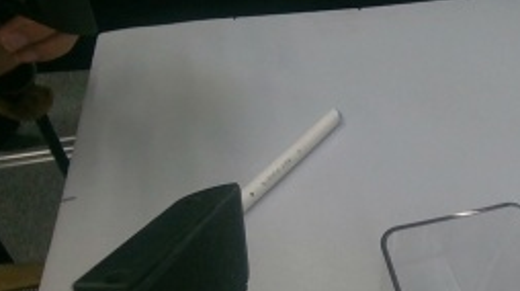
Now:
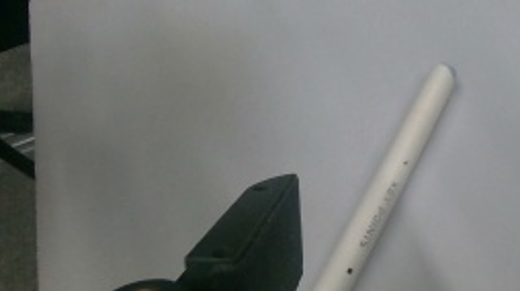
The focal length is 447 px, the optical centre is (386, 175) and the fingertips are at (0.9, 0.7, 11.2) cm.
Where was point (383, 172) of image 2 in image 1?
[285, 153]
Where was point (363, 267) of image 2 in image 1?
[261, 196]
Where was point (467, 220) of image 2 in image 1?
[326, 186]
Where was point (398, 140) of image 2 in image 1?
[298, 140]
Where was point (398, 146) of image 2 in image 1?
[297, 142]
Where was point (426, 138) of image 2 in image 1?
[315, 142]
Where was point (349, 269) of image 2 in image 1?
[251, 193]
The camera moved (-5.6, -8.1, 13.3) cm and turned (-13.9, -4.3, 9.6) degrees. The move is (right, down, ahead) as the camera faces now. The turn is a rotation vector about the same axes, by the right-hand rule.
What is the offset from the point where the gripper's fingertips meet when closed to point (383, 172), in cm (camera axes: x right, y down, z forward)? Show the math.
In image 1: (285, 153)
Lens distortion: small
Without the rotation = (285, 153) rotated by (13.9, 4.3, -9.6) degrees = (305, 58)
Disparity in y = 58 - 172 = -114 px
Pixels from centre = 58 - 175 = -117 px
Depth = (focal length * move down - pixels from centre * move ahead) / disparity = (447 * (-8.1) - (-117) * 13.3) / (-114) = (-3620.7 - (-1556.1)) / (-114) = -2064.6 / (-114) = 18.1 cm
Right of the camera = (x - centre x) * depth / focal length = (383 - 386) * 18.1 / 447 = -0.1 cm
Down from the camera = (y - centre y) * depth / focal length = (172 - 175) * 18.1 / 447 = -0.1 cm
From the fingertips = (right, down, depth) - fingertips = (-0.1, -0.1, 18.1) - (0.9, 0.7, 11.2) = (-1.0, -0.8, 6.9) cm
Between the fingers? no
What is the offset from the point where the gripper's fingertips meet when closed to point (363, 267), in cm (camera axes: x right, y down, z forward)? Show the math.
In image 1: (261, 196)
Lens distortion: small
Without the rotation = (261, 196) rotated by (13.9, 4.3, -9.6) degrees = (291, 105)
Disparity in y = 105 - 267 = -162 px
Pixels from centre = 105 - 175 = -70 px
Depth = (focal length * move down - pixels from centre * move ahead) / disparity = (447 * (-8.1) - (-70) * 13.3) / (-162) = (-3620.7 - (-931)) / (-162) = -2689.7 / (-162) = 16.6 cm
Right of the camera = (x - centre x) * depth / focal length = (363 - 386) * 16.6 / 447 = -0.9 cm
Down from the camera = (y - centre y) * depth / focal length = (267 - 175) * 16.6 / 447 = 3.4 cm
From the fingertips = (right, down, depth) - fingertips = (-0.9, 3.4, 16.6) - (0.9, 0.7, 11.2) = (-1.8, 2.7, 5.4) cm
Between the fingers? no
